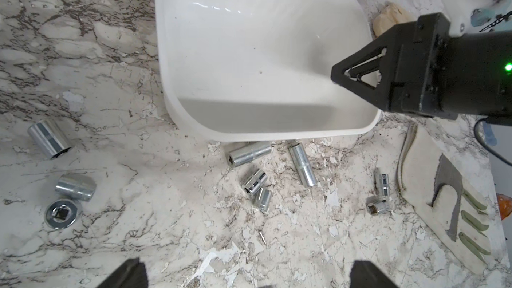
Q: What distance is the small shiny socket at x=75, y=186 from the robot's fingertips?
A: 15.7 centimetres.
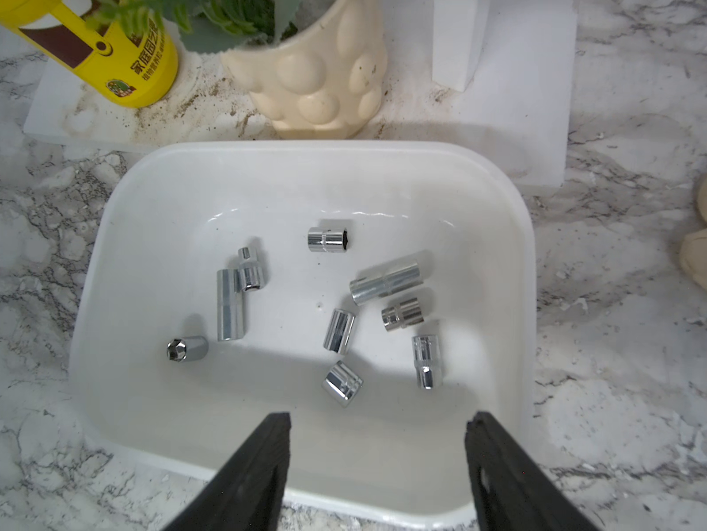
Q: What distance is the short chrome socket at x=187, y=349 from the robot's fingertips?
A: 17.1 centimetres.
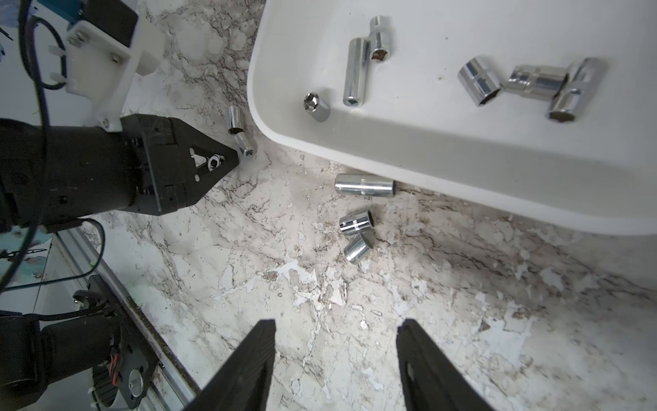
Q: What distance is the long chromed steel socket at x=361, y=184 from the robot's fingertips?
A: 11.1 centimetres.
